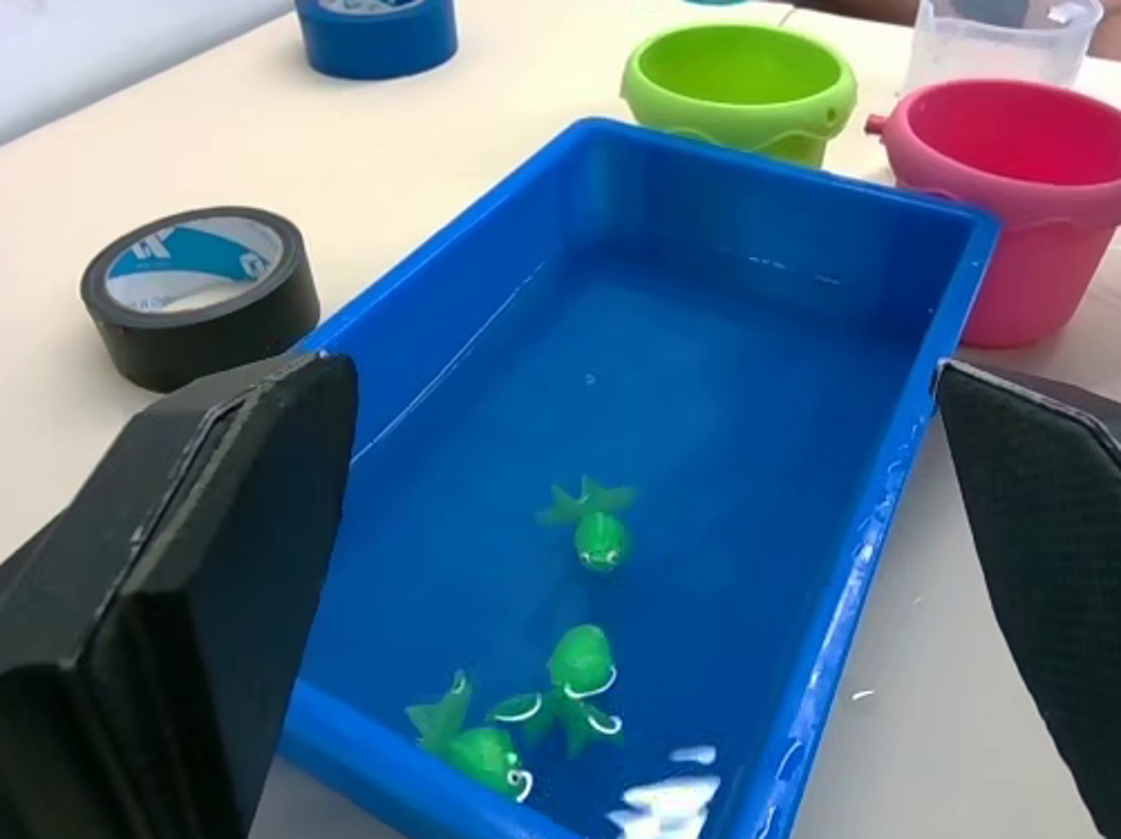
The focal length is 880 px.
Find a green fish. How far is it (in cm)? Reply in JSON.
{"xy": [603, 538], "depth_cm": 29.3}
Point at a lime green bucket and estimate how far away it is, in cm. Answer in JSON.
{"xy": [710, 68], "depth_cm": 48.6}
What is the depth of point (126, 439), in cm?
6.7
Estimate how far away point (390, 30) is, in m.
0.64
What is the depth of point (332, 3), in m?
0.67
